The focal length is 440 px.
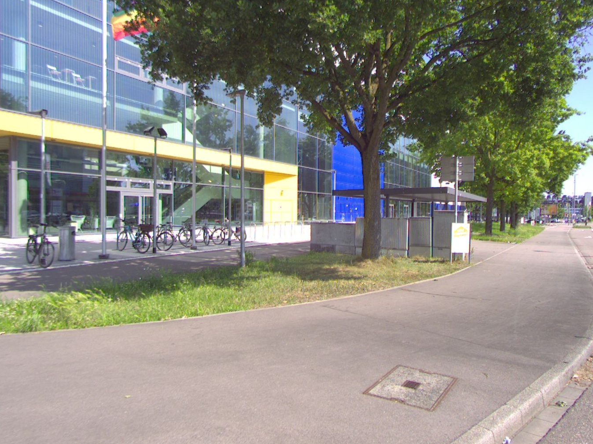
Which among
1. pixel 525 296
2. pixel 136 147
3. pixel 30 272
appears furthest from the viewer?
pixel 136 147

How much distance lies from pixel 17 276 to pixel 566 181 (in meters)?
54.6

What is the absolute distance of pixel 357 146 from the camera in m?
11.9

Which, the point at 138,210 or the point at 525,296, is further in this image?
the point at 138,210

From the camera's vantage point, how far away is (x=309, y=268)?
11172 mm

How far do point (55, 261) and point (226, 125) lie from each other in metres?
34.6

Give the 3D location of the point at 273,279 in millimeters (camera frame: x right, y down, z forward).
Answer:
(-499, 1205, 9611)

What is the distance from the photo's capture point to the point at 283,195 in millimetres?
37928

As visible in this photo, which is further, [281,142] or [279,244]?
[281,142]

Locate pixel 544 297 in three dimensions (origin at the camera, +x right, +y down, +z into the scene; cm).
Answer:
(433, 128, 775)

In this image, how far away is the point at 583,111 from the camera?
28.5m

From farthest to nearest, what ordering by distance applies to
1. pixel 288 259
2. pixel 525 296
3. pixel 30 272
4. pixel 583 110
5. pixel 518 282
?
pixel 583 110, pixel 288 259, pixel 30 272, pixel 518 282, pixel 525 296

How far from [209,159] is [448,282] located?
22283 millimetres

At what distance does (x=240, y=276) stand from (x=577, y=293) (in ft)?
22.4

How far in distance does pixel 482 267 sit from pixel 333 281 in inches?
223

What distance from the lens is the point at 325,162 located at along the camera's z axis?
219 feet

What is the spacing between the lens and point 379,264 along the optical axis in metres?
11.3

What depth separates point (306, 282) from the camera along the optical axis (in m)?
8.71

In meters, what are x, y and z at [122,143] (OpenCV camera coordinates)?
(-9.09, -3.94, 22.78)

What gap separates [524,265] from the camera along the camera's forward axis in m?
13.1

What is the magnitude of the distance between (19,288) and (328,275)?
6.31 m

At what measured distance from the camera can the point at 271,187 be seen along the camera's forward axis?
36.8m

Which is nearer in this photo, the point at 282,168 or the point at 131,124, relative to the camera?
the point at 282,168
